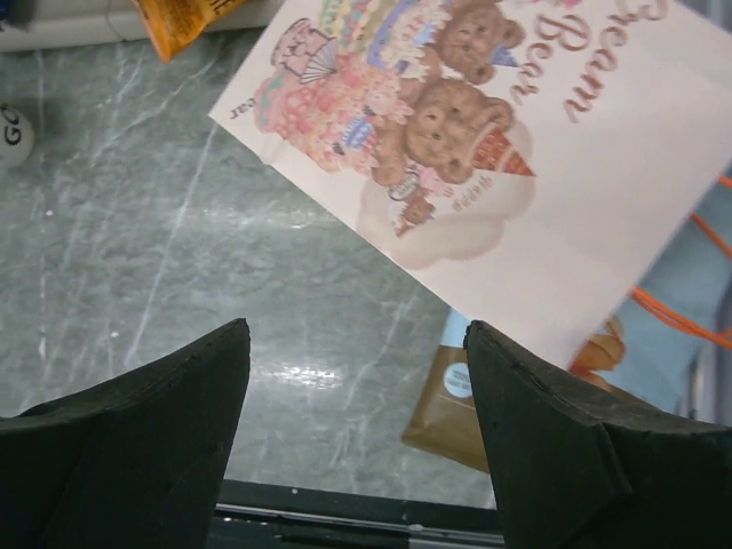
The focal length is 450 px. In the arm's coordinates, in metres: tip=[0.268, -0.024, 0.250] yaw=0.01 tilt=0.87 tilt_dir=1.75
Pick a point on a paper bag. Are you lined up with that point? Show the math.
Paper bag: pixel (519, 149)
Where the gripper would land if it went straight down: (427, 287)
Error right in the picture ≈ 0.063 m
Error up in the picture ≈ 0.085 m
Picture right, in the arm's axes = (cos(yaw), sin(yaw)) = (cos(0.01), sin(0.01)) = (1.000, 0.010)
Picture up, in the arm's axes = (-sin(yaw), cos(yaw)) = (-0.010, 1.000)
Move = error right × picture right + error up × picture up = 0.063 × (1.000, 0.010) + 0.085 × (-0.010, 1.000) = (0.062, 0.086) m
Goal = tip + move = (0.268, -0.024) + (0.062, 0.086) = (0.330, 0.062) m
Distance to move = √(0.062² + 0.086²) = 0.106 m
Lined up (within 0.02 m)? 0.106 ≥ 0.02, so no
